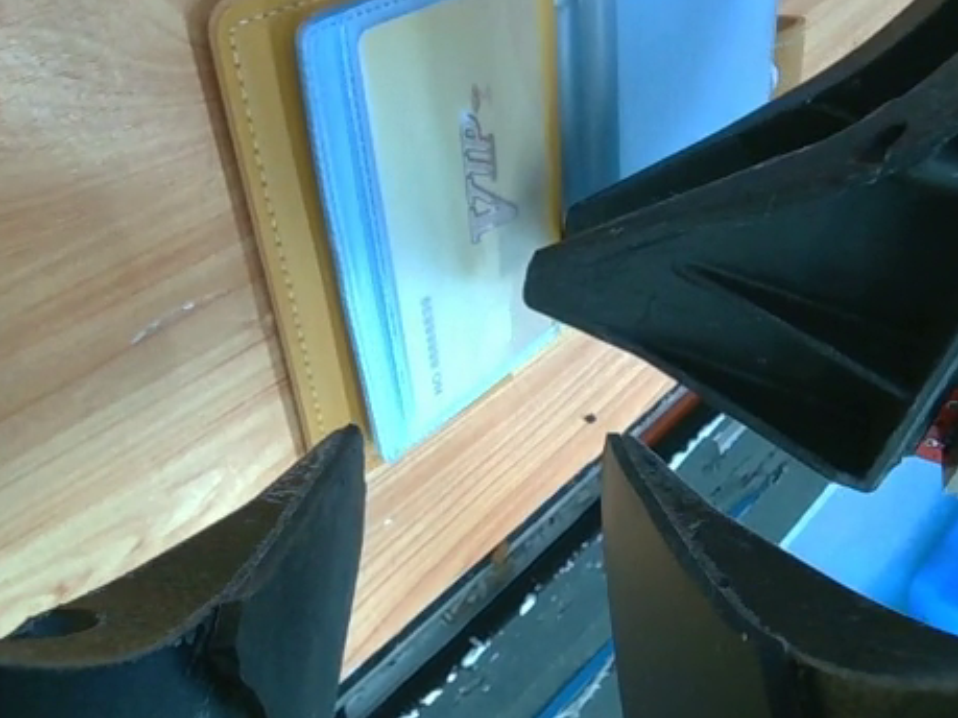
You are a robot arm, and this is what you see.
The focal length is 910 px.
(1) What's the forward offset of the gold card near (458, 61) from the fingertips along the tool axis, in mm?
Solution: 66 mm along the approach axis.
